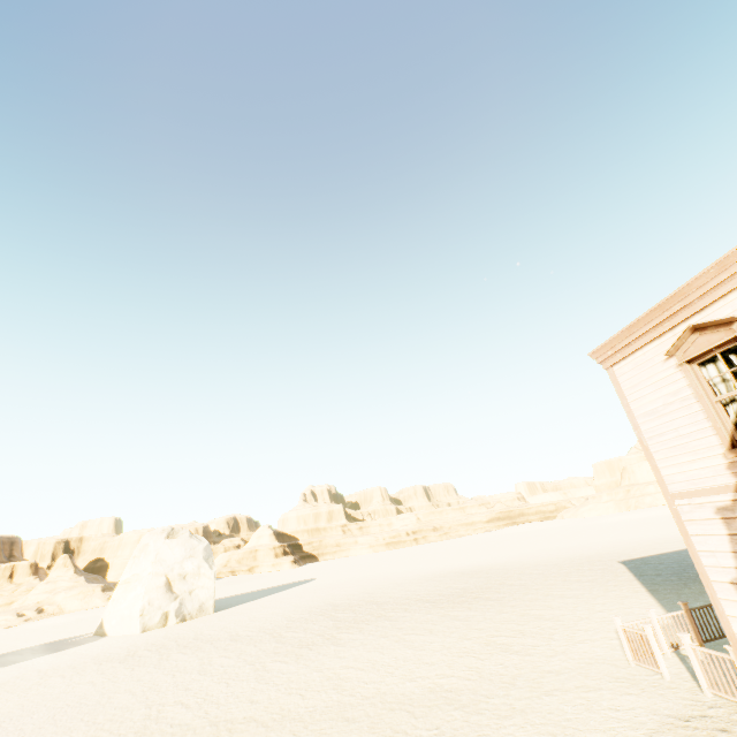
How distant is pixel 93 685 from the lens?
1473 centimetres

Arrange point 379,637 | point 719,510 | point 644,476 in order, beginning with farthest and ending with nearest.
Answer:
point 644,476, point 379,637, point 719,510

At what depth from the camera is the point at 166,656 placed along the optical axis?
17.6 metres

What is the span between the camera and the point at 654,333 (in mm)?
7535

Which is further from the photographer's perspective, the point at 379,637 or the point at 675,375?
the point at 379,637

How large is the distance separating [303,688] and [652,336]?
1326cm

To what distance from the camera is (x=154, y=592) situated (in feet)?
91.7

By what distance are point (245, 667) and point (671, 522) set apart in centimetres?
5318

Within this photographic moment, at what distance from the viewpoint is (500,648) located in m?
11.6

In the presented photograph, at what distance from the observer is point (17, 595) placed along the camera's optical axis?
206 ft

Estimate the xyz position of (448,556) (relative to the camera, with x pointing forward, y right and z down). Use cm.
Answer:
(4716, 1024, 2409)

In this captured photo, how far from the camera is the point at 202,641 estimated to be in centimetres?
1969

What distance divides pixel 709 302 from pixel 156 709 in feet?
57.4

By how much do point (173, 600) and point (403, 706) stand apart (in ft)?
88.0

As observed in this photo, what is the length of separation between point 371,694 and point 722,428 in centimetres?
1029

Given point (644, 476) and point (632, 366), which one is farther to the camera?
point (644, 476)

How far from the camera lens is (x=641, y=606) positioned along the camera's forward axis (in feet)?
44.8

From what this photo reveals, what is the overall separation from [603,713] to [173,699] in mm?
12354

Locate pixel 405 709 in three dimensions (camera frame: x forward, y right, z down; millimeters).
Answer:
(8633, 877, 7999)

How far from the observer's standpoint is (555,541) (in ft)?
145

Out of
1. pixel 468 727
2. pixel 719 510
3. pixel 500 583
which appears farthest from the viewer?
pixel 500 583

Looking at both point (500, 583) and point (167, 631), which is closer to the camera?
point (500, 583)

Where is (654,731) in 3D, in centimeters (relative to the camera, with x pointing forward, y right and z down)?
(643, 499, 634)
